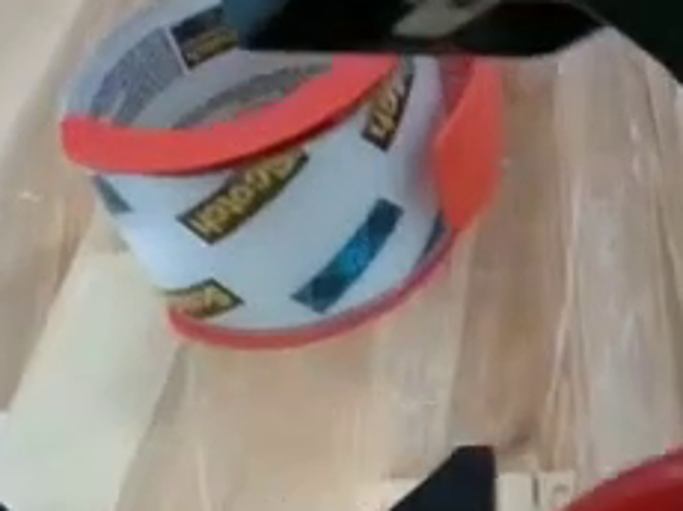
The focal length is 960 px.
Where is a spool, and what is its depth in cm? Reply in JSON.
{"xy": [292, 170], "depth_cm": 19.2}
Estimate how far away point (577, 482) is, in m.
0.190
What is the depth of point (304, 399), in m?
0.214
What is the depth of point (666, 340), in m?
0.211
